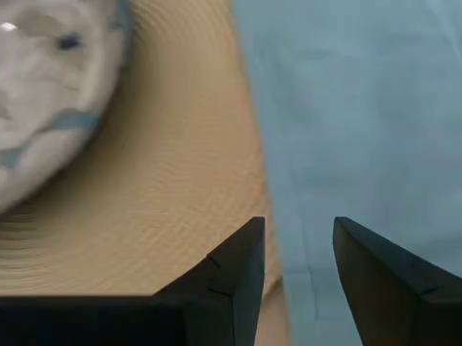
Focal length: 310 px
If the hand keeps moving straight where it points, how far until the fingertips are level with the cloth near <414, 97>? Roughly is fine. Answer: 7 cm along the approach axis.
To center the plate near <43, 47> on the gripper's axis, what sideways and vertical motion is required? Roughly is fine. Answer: Aligning the claw with the plate near <43, 47> in the tool frame takes 17 cm left and 6 cm up.
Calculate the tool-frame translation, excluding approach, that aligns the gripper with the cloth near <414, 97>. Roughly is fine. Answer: Move the gripper 7 cm right and 4 cm up.
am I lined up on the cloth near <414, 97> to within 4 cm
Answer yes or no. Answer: no
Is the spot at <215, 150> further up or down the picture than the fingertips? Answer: The spot at <215, 150> is further up in the picture.
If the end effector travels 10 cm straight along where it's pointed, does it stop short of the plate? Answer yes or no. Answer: yes
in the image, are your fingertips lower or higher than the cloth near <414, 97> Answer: In the image, the fingertips appear lower than the cloth near <414, 97>.
